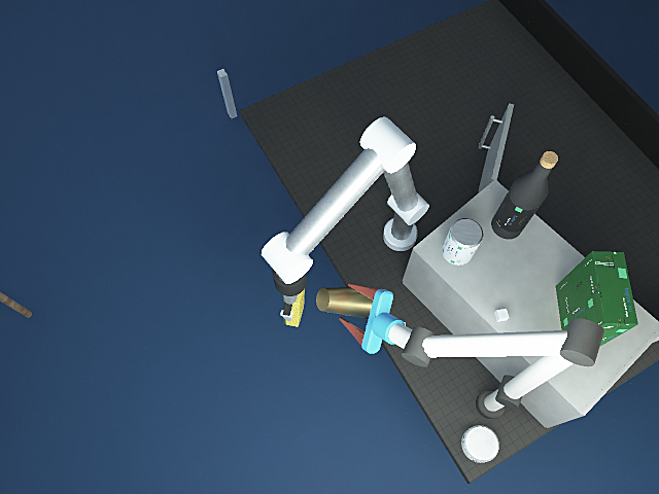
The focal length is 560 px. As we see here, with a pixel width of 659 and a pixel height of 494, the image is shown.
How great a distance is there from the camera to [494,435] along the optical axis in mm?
1367

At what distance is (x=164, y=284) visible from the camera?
2302 mm

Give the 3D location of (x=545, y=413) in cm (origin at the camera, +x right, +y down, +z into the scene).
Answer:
(51.7, 39.9, 135.2)

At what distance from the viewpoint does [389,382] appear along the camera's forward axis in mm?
2141

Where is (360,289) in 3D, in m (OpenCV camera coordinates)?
(0.068, 0.092, 1.211)

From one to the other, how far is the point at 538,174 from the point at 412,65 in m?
0.881

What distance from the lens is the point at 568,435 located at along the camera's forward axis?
2.062 metres

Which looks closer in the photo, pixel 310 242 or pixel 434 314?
pixel 310 242

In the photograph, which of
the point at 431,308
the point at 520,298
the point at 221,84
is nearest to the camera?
the point at 520,298

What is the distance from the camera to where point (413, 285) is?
4.968ft

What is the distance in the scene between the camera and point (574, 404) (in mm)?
1213

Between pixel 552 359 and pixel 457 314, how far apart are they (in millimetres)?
443

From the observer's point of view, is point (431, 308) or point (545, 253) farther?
point (431, 308)

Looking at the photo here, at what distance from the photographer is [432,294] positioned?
1445 mm

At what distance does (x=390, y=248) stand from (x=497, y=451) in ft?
1.957

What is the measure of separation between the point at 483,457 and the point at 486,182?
0.707 m

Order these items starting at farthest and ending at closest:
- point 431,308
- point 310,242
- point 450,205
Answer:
point 450,205, point 431,308, point 310,242

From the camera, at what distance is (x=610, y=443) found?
80.78 inches

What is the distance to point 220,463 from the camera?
6.627 ft

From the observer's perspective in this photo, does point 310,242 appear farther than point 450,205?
No

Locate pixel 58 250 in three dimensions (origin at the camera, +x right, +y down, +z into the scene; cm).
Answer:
(-113.8, 1.5, 236.4)

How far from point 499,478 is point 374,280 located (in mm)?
973

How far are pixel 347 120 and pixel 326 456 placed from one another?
3.881 feet
